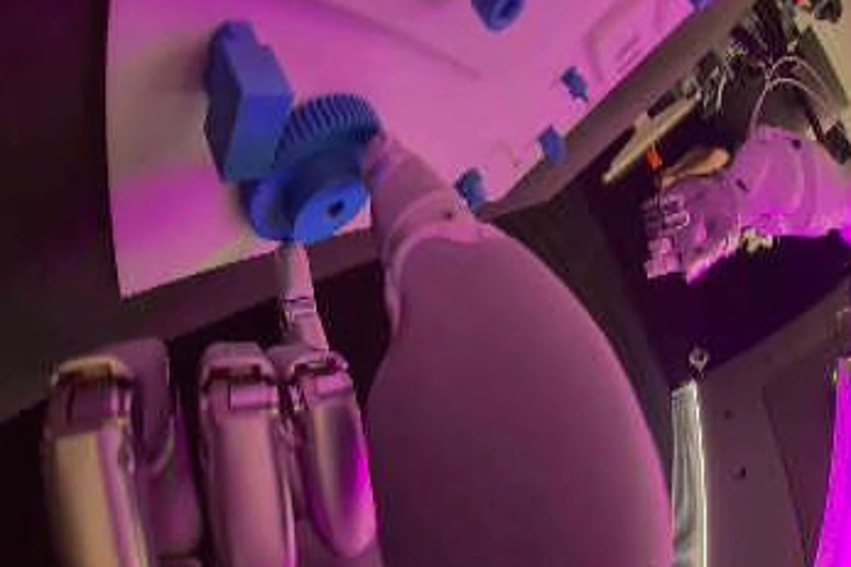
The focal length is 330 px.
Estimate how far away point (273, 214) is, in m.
0.118
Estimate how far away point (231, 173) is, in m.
0.068
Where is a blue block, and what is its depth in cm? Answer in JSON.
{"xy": [251, 101], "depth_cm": 5.6}
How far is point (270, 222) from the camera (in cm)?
12.0
